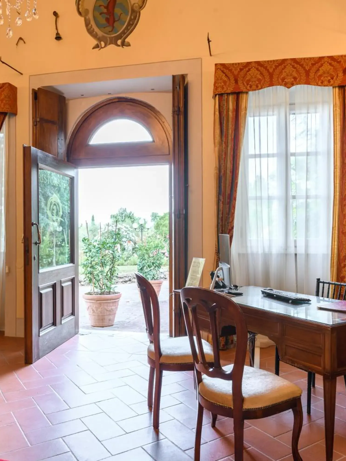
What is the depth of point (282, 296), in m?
2.75
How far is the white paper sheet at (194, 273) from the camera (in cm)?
290.8
